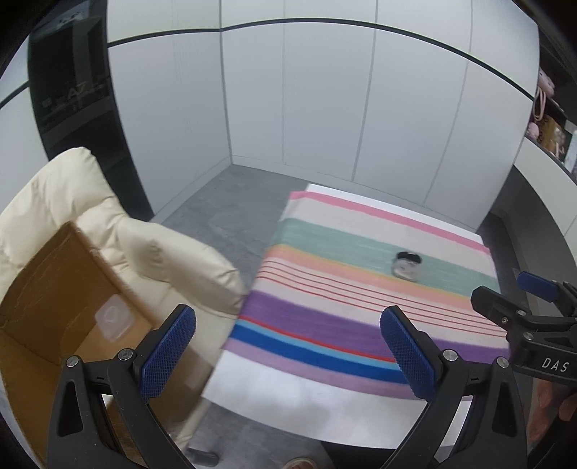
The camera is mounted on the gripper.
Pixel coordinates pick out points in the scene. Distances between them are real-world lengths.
The vector from pixel (102, 314) to pixel (237, 90) has a length of 136.8cm.
Measured from the camera, pixel (237, 90) sits behind pixel (437, 273) by 73.8cm.
The camera sees pixel (257, 412) at a depth of 23.2cm.
